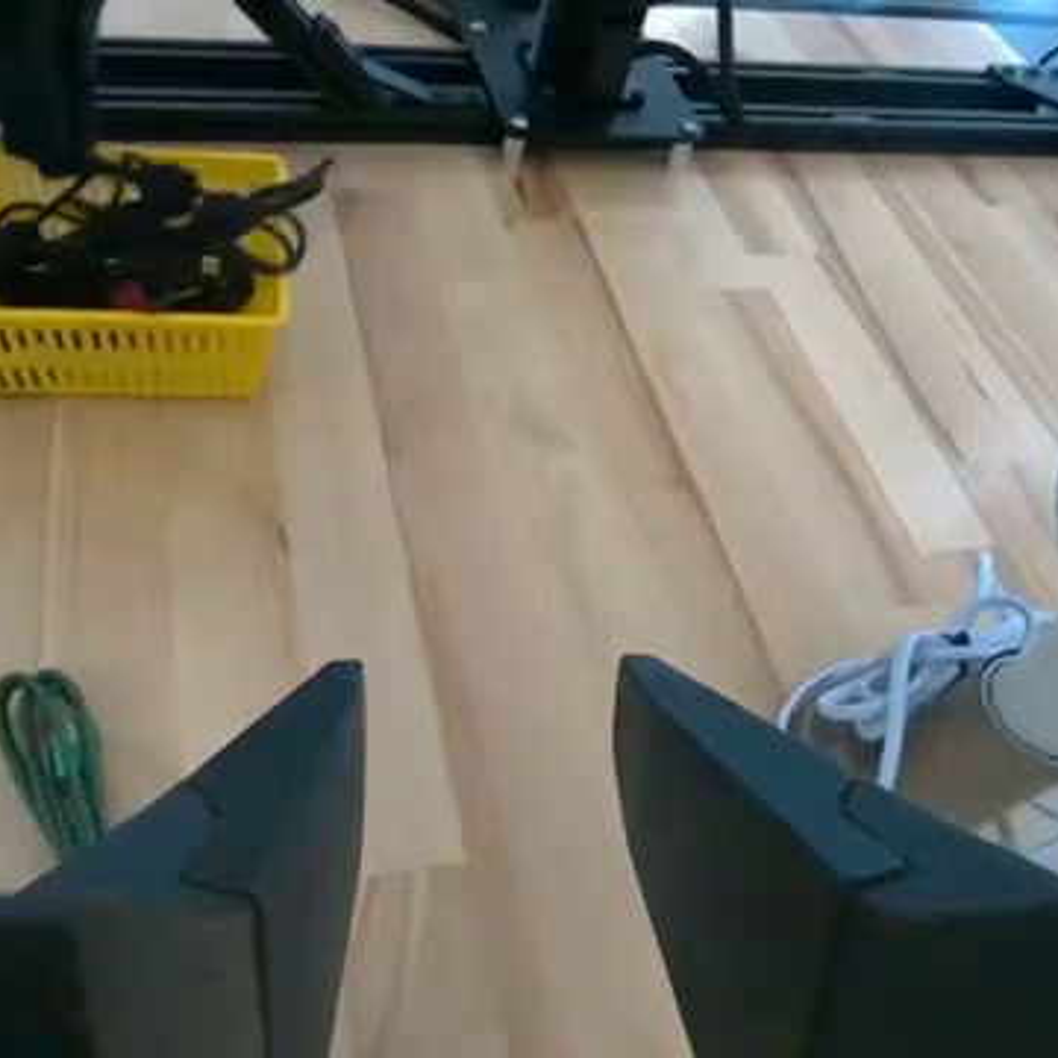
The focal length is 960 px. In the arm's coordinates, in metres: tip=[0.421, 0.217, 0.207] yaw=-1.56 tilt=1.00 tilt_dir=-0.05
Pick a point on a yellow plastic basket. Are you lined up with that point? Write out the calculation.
Yellow plastic basket: at (7, 351)
Spot straight below the gripper: (374, 1034)
Gap right in the picture ≈ -0.156 m
Gap up in the picture ≈ 0.236 m
Picture right, in the arm's axes = (cos(yaw), sin(yaw)) = (cos(-1.56), sin(-1.56)) = (0.011, -1.000)
Picture up, in the arm's axes = (-sin(yaw), cos(yaw)) = (1.000, 0.011)
Move = gap right · picture right + gap up · picture up = -0.156 · (0.011, -1.000) + 0.236 · (1.000, 0.011) = (0.234, 0.159) m
Target = tip + move = (0.421, 0.217) + (0.234, 0.159) = (0.655, 0.376) m
Length of the move = √(0.234² + 0.159²) = 0.283 m
Lined up (within 0.02 m)? 0.283 ≥ 0.02, so no
